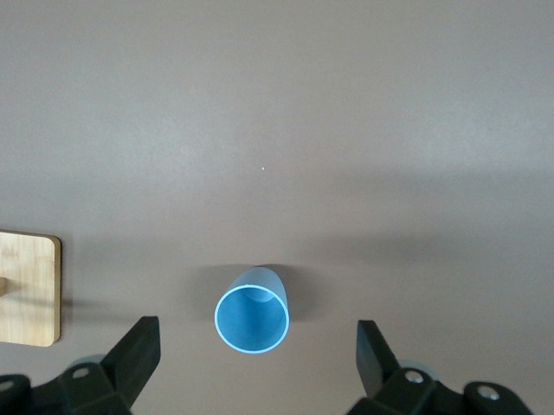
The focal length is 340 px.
### From this vantage point, how far off is the cup at <252, 319>? Answer in cm. Roughly is fine. Just the number.
43

### What is the distance between the camera and point <25, 391>? Answer in cm. Roughly is fine. Just the number.
10

### How far does the camera sit from point <477, 138>? Answer in cm. Roughly is fine. Just the number.
42

### how far away is the cup at <252, 319> from point <521, 206>
Answer in cm. Roughly is fine. Just the number.
38

